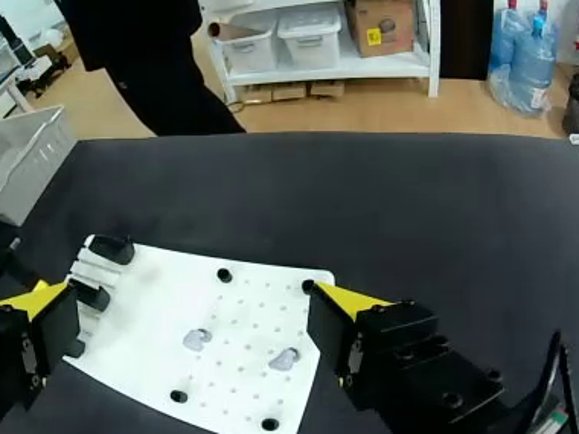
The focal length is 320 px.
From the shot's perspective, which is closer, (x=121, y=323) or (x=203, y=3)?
(x=121, y=323)

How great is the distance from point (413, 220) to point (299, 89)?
4.932 ft

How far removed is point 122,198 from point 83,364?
0.229m

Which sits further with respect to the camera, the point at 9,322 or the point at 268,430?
the point at 268,430

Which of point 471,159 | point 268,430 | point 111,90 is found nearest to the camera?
point 268,430

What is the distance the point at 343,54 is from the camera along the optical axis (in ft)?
5.092

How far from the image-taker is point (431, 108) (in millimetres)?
1452

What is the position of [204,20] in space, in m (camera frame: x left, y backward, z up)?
(0.359, -1.288, 0.932)

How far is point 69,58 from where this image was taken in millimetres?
2976

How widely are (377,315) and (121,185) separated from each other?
42.4cm

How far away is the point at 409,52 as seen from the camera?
1468 millimetres

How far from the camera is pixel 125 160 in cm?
43.8

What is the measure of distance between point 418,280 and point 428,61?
5.037 feet

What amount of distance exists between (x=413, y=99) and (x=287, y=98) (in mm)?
695

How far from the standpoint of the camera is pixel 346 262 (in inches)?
11.44

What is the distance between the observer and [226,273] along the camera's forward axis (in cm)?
28.8

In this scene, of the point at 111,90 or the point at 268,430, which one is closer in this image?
the point at 268,430

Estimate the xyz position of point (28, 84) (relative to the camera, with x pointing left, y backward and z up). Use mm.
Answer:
(2916, -2545, 1489)

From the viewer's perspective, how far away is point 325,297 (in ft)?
0.329

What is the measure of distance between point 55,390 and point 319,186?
0.363 m

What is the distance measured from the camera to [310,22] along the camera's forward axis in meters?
1.370

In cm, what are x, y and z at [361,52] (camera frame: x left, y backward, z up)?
(-41.6, -148.1, 81.2)

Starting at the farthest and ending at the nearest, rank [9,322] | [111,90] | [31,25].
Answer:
[31,25]
[111,90]
[9,322]
